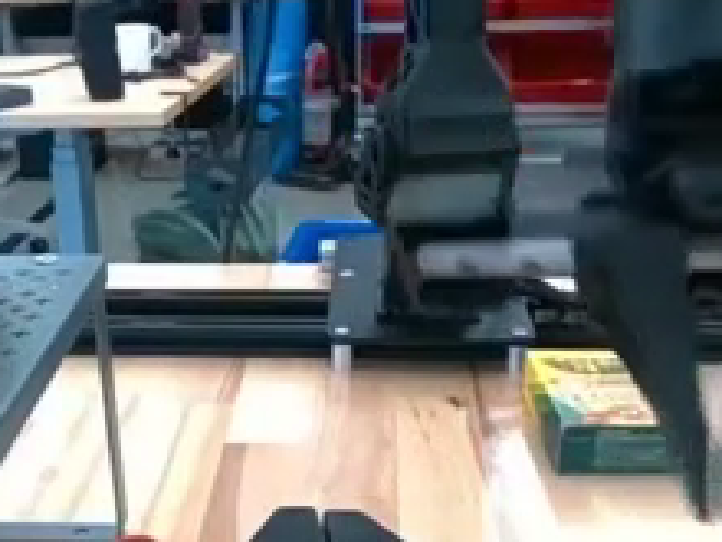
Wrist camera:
Compare the surface at <185, 64> with the surface at <516, 320>: which one is closer to the camera? Answer in a sentence.
I'd say the surface at <516, 320>.
If I'm looking through this camera, how far away is the surface at <34, 353>? Tell me briefly.
0.35 metres, roughly.
Depth check: which is nearer the camera, the surface at <270, 14> or the surface at <520, 215>? Answer in a sentence.
Pretty sure it's the surface at <520, 215>.
